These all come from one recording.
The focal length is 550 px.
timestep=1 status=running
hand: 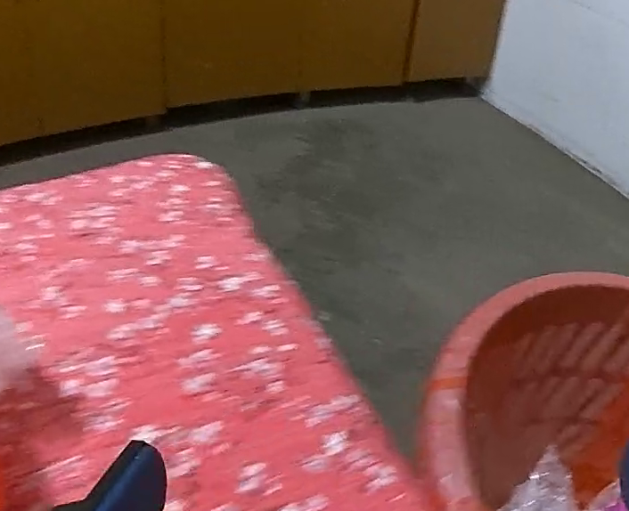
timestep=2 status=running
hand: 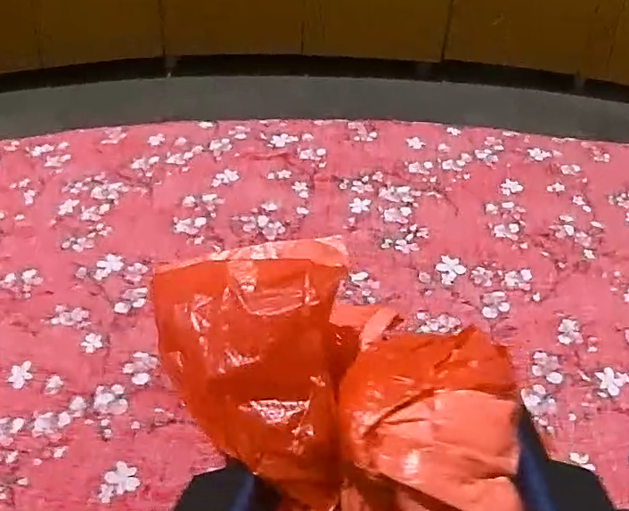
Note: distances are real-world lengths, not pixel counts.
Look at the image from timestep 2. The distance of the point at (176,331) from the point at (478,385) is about 5.7 cm.
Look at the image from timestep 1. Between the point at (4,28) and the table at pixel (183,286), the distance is 132.7 cm.
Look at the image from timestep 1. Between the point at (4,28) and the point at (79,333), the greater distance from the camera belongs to the point at (4,28).
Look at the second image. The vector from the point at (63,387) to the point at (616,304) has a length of 20.2 cm.
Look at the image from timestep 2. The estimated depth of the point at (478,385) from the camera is 9.5 cm.
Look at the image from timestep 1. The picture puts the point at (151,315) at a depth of 27.9 cm.
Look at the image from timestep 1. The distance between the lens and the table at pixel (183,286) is 29.9 cm.
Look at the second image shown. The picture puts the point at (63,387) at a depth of 16.2 cm.
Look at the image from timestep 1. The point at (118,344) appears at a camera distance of 26.2 cm.
